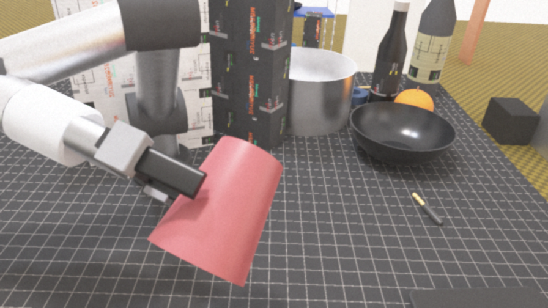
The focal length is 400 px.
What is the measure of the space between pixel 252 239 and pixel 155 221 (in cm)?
27.4

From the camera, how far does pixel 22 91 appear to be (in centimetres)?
35.6

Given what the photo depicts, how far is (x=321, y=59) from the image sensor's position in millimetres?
884

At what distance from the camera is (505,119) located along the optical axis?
7.664ft

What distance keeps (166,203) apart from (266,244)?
17.1cm

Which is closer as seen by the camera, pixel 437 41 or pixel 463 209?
pixel 463 209

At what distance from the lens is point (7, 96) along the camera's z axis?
0.353 metres

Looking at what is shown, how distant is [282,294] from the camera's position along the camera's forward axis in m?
0.460

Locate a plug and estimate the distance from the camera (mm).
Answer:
(429, 210), 587 mm

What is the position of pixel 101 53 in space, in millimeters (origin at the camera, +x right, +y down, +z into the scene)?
(-173, -101, 401)

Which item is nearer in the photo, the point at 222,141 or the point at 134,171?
the point at 134,171

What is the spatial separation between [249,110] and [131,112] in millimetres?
222

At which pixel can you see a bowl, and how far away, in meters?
(401, 132), 0.779 meters

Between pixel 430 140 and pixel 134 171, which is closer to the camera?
pixel 134 171

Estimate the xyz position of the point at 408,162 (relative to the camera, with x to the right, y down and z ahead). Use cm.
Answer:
(22.1, 1.5, 65.7)

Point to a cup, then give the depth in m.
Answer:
[223,211], 0.309 m

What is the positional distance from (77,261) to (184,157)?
0.700ft

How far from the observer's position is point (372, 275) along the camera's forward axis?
0.489 m

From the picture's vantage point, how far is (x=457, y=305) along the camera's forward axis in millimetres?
448

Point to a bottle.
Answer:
(391, 57)

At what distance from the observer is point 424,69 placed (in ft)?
3.019
